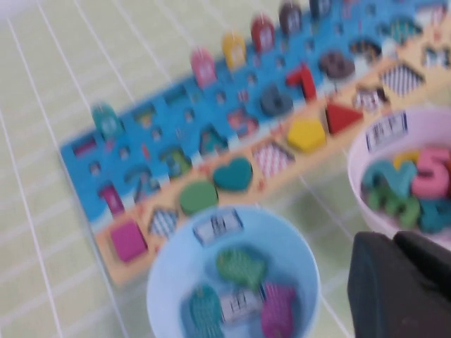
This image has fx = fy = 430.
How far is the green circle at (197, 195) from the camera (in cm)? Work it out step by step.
Real size: about 3.4 cm
Edges: (180, 203), (215, 188)
Size in the image = sqrt((215 - 180)^2 + (203 - 188)^2) = 38 px
Distance from the camera = focal length * real size / size in the image = 430 * 3.4 / 38 = 38.5 cm
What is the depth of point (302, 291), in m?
0.315
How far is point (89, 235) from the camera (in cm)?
39.6
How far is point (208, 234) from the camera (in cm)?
33.9
